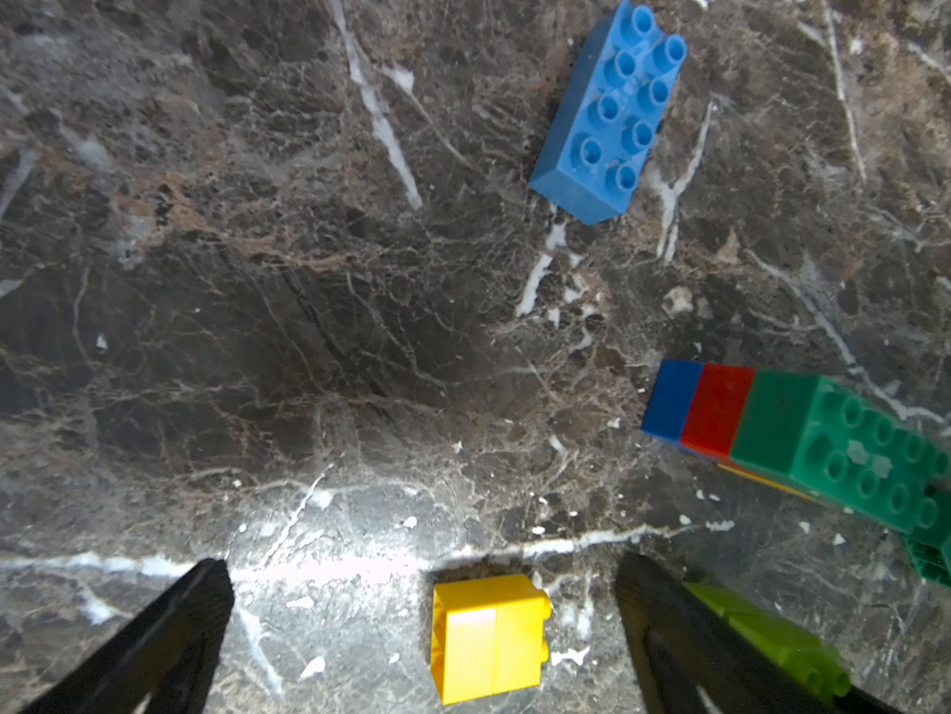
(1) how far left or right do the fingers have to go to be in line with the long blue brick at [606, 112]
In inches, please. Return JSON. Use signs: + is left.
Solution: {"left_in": -2.6}
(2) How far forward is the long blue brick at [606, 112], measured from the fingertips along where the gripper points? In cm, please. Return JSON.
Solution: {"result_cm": 9.8}
